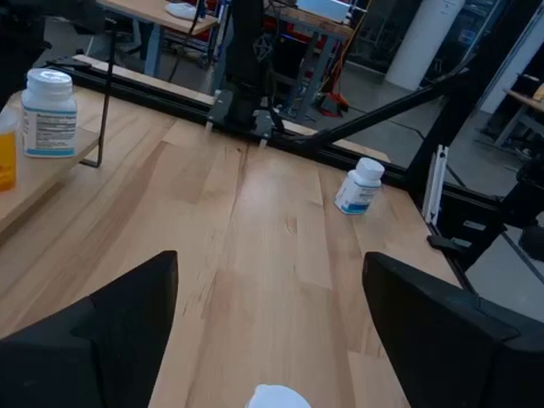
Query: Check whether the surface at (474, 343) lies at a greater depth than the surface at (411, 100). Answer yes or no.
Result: no
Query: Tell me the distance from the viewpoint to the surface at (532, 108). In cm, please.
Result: 436.7 cm
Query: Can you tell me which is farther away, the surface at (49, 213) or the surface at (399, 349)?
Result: the surface at (49, 213)
